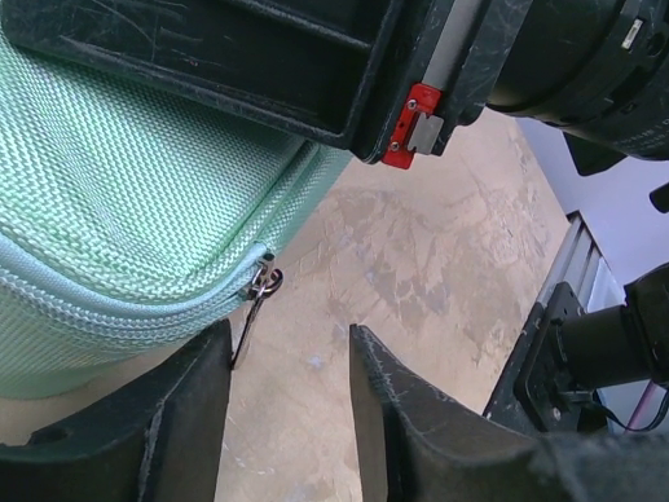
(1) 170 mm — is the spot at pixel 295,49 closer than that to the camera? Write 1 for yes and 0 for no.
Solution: 1
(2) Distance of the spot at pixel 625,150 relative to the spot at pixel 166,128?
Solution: 152 mm
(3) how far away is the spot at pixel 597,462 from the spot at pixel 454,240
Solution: 376 mm
